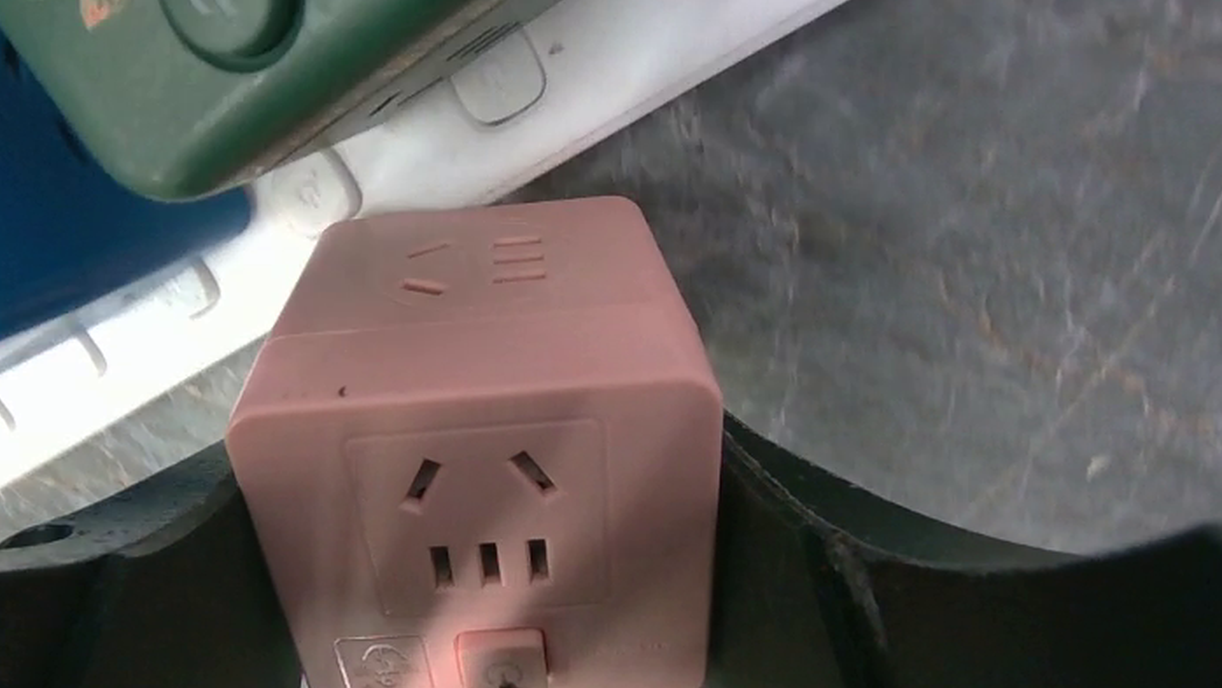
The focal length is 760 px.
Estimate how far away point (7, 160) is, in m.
0.106
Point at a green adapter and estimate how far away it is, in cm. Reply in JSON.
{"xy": [233, 18], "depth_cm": 6.9}
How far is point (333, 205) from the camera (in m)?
0.152
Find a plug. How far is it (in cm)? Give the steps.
Location: (475, 433)
Edge pixels: (238, 479), (718, 443)
Span in pixels = sqrt((718 - 238)^2 + (479 - 443)^2) = 481 px
Actual span ≈ 5.8 cm
Depth = focal length * actual span / span in pixels = 760 * 5.8 / 481 = 9.2 cm
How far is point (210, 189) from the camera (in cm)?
8.5
